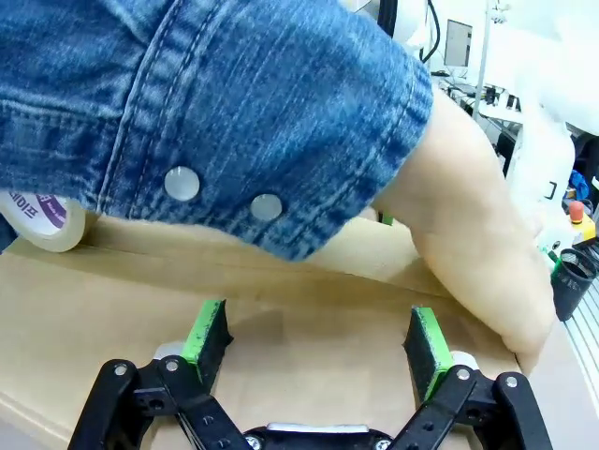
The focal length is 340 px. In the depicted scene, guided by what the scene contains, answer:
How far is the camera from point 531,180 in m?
0.499

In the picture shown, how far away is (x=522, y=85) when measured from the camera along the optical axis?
487 millimetres

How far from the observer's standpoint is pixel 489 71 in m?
1.401

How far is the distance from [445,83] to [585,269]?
6.219 ft

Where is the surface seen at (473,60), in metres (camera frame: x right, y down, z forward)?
(0.904, -0.882, 1.455)

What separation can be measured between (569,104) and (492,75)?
4.246 ft

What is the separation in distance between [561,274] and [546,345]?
0.886ft

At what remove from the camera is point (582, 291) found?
41.6 cm

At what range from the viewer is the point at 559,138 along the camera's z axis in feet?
1.479

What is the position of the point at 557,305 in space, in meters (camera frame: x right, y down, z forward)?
(0.437, 0.127, 0.448)

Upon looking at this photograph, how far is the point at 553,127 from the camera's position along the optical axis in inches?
17.79

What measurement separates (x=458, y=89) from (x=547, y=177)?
1595 millimetres

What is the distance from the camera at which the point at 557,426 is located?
18.4 centimetres

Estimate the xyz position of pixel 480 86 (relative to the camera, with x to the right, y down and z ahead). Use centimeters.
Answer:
(85.9, -67.9, 135.5)

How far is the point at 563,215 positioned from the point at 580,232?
0.321ft

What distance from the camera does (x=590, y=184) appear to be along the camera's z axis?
4.875 ft

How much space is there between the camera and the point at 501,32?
1.277m
